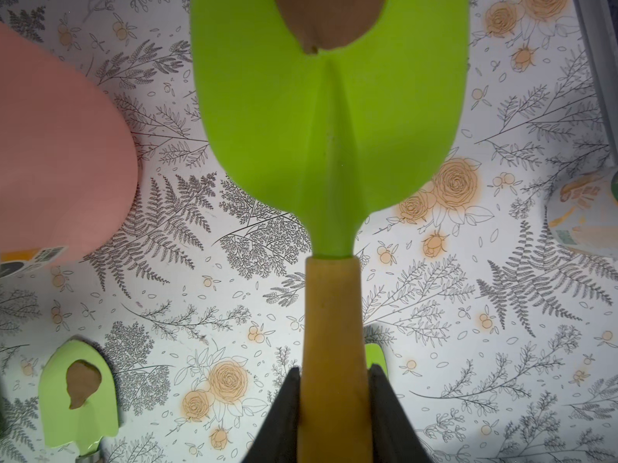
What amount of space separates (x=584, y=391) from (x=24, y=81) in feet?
1.556

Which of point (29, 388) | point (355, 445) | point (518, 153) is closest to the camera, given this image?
point (355, 445)

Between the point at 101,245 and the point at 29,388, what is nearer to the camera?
the point at 101,245

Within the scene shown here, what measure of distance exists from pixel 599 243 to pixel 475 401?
6.30 inches

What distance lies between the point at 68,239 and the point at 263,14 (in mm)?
244

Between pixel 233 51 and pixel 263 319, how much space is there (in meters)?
0.226

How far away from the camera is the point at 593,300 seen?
20.8 centimetres

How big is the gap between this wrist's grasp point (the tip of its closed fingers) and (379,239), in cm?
16.0

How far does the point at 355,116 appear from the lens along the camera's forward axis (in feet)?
0.228

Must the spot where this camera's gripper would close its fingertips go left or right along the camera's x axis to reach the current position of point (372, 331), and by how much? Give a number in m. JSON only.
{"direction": "right", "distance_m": 0.051}

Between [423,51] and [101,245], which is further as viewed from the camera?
[101,245]

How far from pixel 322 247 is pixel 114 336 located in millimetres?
302

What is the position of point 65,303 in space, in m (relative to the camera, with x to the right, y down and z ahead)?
(-0.247, 0.068, 0.288)

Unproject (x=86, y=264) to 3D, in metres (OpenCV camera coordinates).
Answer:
(-0.222, 0.031, 0.283)

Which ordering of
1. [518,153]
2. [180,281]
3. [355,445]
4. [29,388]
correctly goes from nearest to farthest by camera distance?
[355,445] < [518,153] < [180,281] < [29,388]

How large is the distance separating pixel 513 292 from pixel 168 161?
0.345 m

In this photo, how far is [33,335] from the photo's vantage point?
0.295m

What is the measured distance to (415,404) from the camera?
0.768ft

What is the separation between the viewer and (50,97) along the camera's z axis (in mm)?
188

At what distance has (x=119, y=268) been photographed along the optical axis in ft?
0.912

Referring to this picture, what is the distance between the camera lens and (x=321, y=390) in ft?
0.211

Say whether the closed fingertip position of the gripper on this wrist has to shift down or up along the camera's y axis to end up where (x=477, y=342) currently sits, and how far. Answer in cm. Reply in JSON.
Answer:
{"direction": "down", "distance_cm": 4.4}

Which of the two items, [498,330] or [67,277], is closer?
[498,330]

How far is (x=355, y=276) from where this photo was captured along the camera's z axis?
0.071m

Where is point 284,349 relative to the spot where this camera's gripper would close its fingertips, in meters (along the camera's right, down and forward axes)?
(-0.032, 0.055, 0.159)

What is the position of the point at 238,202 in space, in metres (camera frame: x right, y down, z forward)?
(-0.066, -0.026, 0.258)

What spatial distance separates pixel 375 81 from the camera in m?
0.067
